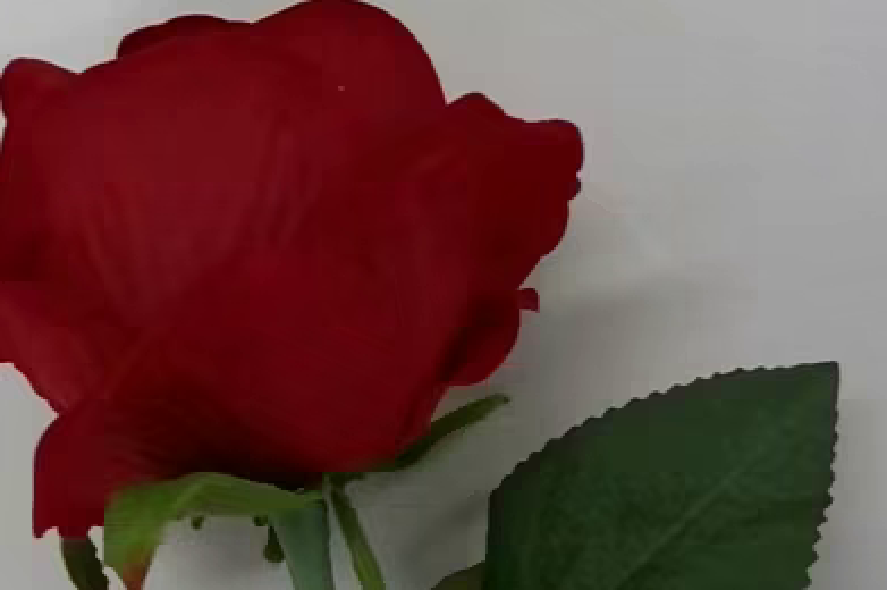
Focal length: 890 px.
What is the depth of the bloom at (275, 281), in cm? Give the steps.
Physical size ≈ 5.6 cm
Endpoints: (214, 19), (320, 472)
Size in the image = √((320 − 214)² + (472 − 19)²) = 465 px
Distance from the camera = focal length × physical size / size in the image = 890 × 5.6 / 465 = 10.7 cm
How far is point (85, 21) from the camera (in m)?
0.173
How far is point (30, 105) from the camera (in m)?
0.104
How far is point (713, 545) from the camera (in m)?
0.119
